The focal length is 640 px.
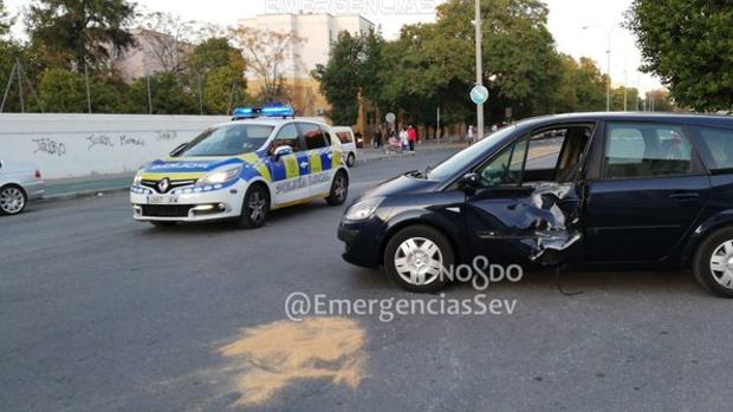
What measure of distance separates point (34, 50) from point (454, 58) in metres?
29.2

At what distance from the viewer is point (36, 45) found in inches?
1693

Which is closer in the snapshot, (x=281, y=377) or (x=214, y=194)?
(x=281, y=377)

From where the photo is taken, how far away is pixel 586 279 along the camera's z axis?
19.3 ft

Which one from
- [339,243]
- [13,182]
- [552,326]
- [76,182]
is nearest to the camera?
[552,326]

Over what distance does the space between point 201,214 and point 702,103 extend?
13.1 m

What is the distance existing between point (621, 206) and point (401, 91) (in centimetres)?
4458

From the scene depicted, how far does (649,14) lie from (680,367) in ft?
46.4

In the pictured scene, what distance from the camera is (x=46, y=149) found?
21.1 metres

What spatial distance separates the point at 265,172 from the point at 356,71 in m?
45.5

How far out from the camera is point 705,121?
5355 millimetres

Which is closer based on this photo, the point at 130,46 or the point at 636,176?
the point at 636,176

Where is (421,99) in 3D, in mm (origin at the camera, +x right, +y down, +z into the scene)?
(4661, -9021, 53938)

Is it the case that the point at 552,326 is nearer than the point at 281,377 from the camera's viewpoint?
No

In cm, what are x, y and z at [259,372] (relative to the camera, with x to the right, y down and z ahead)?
(-67, 105, 399)

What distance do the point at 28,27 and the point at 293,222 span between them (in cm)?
4153

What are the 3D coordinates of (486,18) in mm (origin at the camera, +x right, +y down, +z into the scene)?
(9107, -14266, 48281)

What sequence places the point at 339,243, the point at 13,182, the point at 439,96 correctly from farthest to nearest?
the point at 439,96
the point at 13,182
the point at 339,243

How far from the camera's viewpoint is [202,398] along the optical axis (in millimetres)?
3637

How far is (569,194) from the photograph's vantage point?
538cm

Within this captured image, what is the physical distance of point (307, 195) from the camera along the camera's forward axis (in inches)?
425

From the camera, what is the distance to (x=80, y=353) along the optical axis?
4.39 metres

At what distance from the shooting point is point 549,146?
5.79 metres
